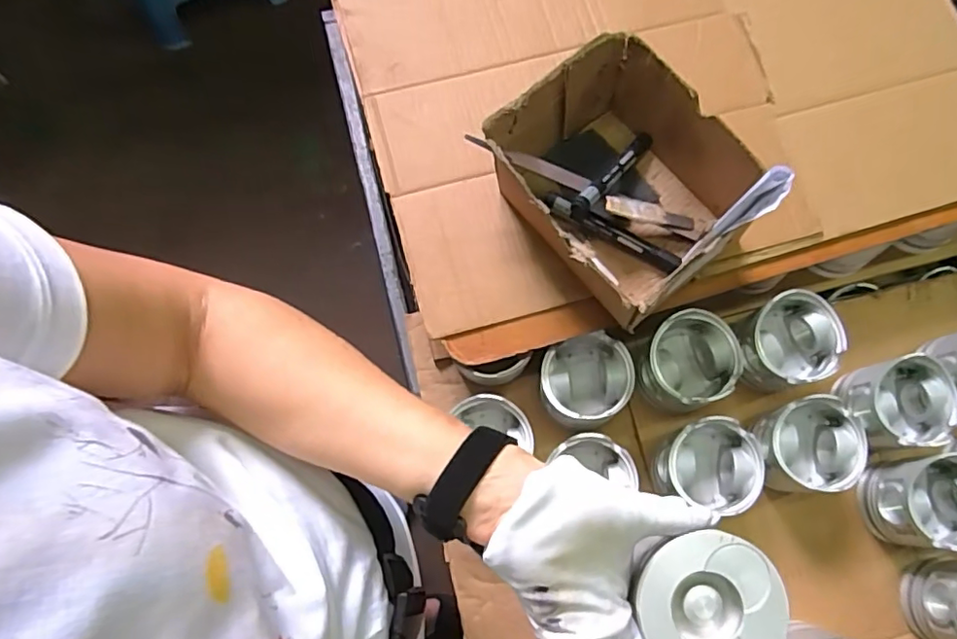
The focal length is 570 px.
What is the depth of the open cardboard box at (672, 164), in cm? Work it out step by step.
Endpoints: (538, 80), (706, 264)
Actual span ≈ 23.3 cm
Span in pixels = √((706 − 538)² + (264 − 80)²) = 249 px
Distance from the camera = focal length × actual span ÷ span in pixels = 570 × 23.3 ÷ 249 = 53.3 cm
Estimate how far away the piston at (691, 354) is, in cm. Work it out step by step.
Endpoints: (640, 363), (744, 363)
Actual span ≈ 10.8 cm
Span in pixels = 744 − 640 = 104 px
Distance from the camera = focal length × actual span ÷ span in pixels = 570 × 10.8 ÷ 104 = 59.2 cm
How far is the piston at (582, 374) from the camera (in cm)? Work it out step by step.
Endpoints: (588, 333), (587, 430)
Actual span ≈ 10.0 cm
Span in pixels = √((588 − 587)² + (430 − 333)²) = 97 px
Distance from the camera = focal length × actual span ÷ span in pixels = 570 × 10.0 ÷ 97 = 58.8 cm
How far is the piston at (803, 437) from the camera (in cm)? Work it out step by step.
Endpoints: (752, 431), (864, 431)
Actual span ≈ 11.8 cm
Span in pixels = 864 − 752 = 112 px
Distance from the camera = focal length × actual span ÷ span in pixels = 570 × 11.8 ÷ 112 = 60.1 cm
